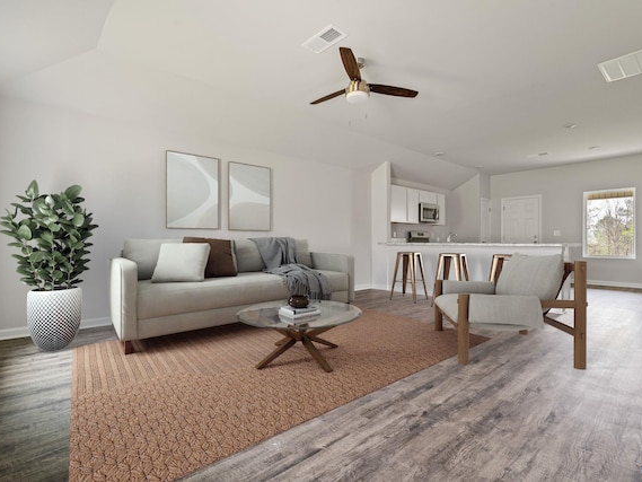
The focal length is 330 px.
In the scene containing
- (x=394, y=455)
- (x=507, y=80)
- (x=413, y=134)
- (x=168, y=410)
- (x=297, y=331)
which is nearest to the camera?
(x=394, y=455)

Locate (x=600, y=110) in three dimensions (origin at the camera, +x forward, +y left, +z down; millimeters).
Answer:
(4138, -3552, -1660)

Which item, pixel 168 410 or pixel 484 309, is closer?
pixel 168 410

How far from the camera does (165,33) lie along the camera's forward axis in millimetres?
2712

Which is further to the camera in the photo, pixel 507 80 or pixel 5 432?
pixel 507 80

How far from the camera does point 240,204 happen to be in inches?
186

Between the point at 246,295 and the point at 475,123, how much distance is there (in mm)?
3932

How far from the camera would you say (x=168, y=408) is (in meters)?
1.81

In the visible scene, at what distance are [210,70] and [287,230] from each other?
2514 mm

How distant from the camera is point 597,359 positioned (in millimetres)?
2485

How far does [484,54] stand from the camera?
2.95 m

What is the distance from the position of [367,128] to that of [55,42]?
11.8 feet

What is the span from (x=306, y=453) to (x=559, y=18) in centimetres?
331

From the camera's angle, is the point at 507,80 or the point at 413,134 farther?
the point at 413,134

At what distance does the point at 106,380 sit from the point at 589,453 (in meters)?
2.64

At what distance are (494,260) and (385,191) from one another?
2.37m

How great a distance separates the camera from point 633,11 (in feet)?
7.70

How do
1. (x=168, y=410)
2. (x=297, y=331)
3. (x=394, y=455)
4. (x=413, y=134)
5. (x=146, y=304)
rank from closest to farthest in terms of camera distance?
(x=394, y=455) → (x=168, y=410) → (x=297, y=331) → (x=146, y=304) → (x=413, y=134)

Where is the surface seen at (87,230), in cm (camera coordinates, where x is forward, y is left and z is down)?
(304, 207, -9)

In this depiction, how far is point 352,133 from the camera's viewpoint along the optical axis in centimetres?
516

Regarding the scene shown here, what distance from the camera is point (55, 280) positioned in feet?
9.41

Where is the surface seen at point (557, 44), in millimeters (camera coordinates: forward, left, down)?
(2763, -2001, -1657)

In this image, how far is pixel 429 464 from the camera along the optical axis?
133cm
